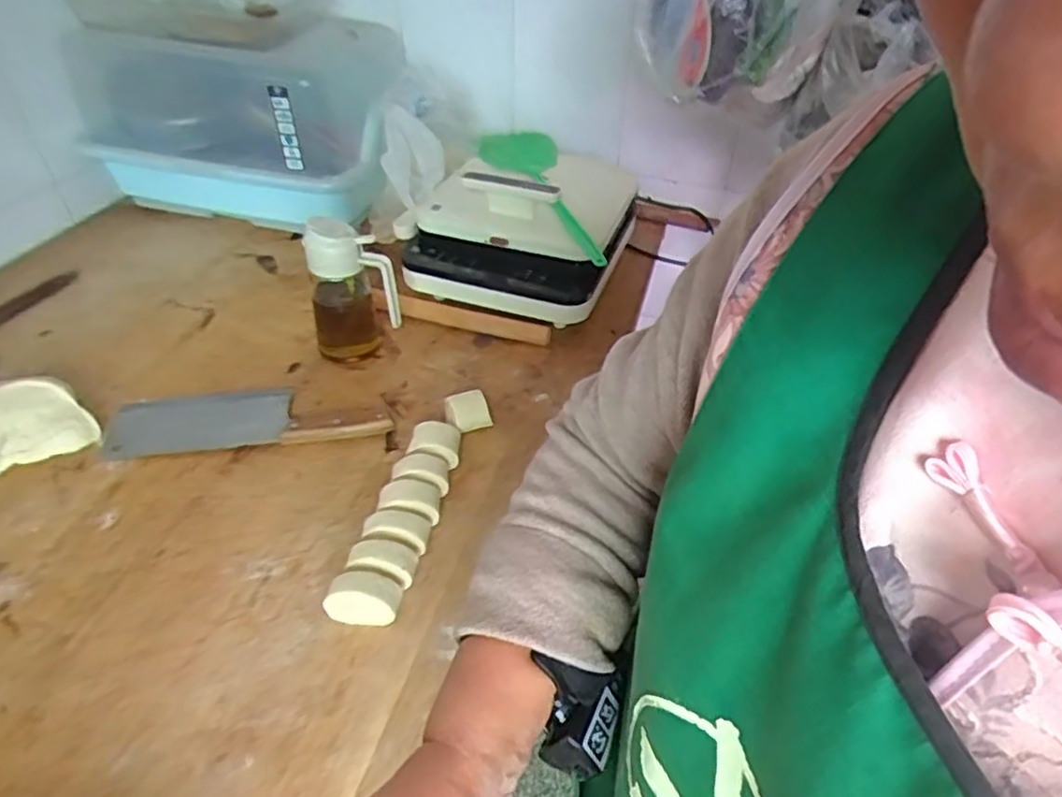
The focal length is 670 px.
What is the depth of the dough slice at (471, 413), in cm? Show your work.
Opposite edges: (446, 417), (488, 406)
Real size ~ 5.2 cm
Size in the image = sqrt((488 - 446)**2 + (417 - 406)**2) = 43 px
Distance = focal length * real size / size in the image = 670 * 5.2 / 43 = 81.0 cm
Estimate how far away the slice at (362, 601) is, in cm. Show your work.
Opposite edges: (324, 598), (402, 598)
Real size ~ 6.9 cm
Size in the image = 402 - 324 = 78 px
Distance = focal length * real size / size in the image = 670 * 6.9 / 78 = 59.3 cm
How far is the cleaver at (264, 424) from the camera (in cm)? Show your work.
Opposite edges: (101, 444), (389, 416)
Real size ~ 33.3 cm
Size in the image = sqrt((389 - 101)**2 + (444 - 416)**2) = 289 px
Distance = focal length * real size / size in the image = 670 * 33.3 / 289 = 77.2 cm
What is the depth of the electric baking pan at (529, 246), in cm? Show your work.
Opposite edges: (406, 242), (627, 242)
Real size ~ 33.4 cm
Size in the image = 627 - 406 = 221 px
Distance = focal length * real size / size in the image = 670 * 33.4 / 221 = 101.3 cm
